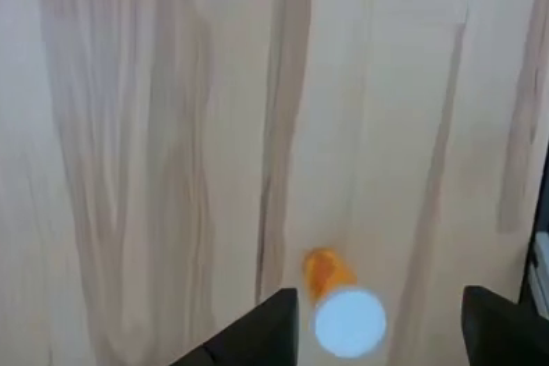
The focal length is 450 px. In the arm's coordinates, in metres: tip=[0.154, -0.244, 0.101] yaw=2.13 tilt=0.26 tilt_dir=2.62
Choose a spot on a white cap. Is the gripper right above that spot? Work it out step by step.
White cap: at (349, 322)
Spot straight below the gripper: (307, 218)
Offset right in the image ≈ 0.005 m
Offset up in the image ≈ -0.028 m
Image right, in the arm's axes = (cos(yaw), sin(yaw)) = (cos(2.13), sin(2.13)) = (-0.531, 0.848)
Image up, in the arm's axes = (-sin(yaw), cos(yaw)) = (-0.848, -0.531)
Move = offset right × image right + offset up × image up = 0.005 × (-0.531, 0.848) + (-0.028) × (-0.848, -0.531) = (0.021, 0.019) m
Target = tip + move = (0.154, -0.244) + (0.021, 0.019) = (0.175, -0.225) m
Length of the move = √(0.021² + 0.019²) = 0.028 m
Lined up (within 0.02 m)? 0.028 ≥ 0.02, so no
